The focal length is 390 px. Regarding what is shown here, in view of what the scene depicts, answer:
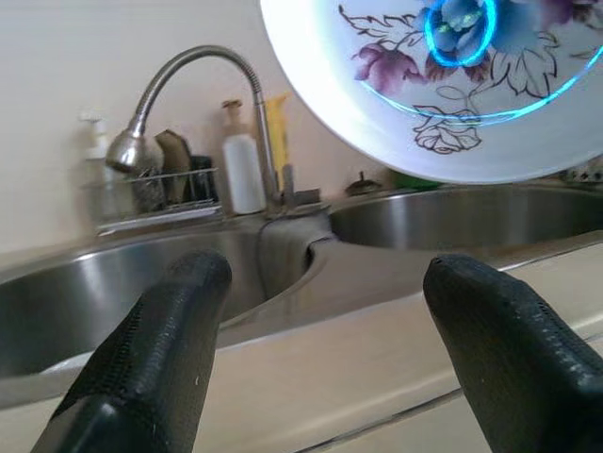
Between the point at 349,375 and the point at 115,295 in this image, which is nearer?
the point at 349,375

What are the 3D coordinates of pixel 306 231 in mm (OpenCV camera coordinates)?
(2, 8, 494)

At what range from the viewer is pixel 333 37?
217mm

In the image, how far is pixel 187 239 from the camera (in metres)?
0.59

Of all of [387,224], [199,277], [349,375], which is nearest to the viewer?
[199,277]

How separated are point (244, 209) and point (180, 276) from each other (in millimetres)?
589

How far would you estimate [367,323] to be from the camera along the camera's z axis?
220mm

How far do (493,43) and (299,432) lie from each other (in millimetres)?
214

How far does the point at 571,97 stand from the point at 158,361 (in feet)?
0.73

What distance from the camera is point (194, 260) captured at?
0.09 meters

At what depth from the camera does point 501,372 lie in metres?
0.07

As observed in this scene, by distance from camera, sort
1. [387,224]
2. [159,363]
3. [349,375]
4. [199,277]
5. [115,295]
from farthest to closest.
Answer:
[387,224]
[115,295]
[349,375]
[199,277]
[159,363]

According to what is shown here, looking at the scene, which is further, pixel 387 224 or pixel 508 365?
pixel 387 224

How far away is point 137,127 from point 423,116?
0.34 metres

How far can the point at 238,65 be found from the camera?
0.56m

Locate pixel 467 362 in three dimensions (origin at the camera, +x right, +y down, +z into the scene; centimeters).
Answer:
(3.5, 3.0, 8.3)

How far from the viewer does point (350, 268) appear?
1.110 feet

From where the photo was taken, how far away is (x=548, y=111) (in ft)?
0.64

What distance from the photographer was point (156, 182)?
1.969 feet

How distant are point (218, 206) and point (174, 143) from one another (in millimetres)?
120

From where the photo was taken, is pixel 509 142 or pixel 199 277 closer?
pixel 199 277

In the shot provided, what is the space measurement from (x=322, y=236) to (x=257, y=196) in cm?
22.7

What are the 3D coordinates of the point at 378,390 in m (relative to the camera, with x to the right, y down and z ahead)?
(0.032, 0.072, 0.167)
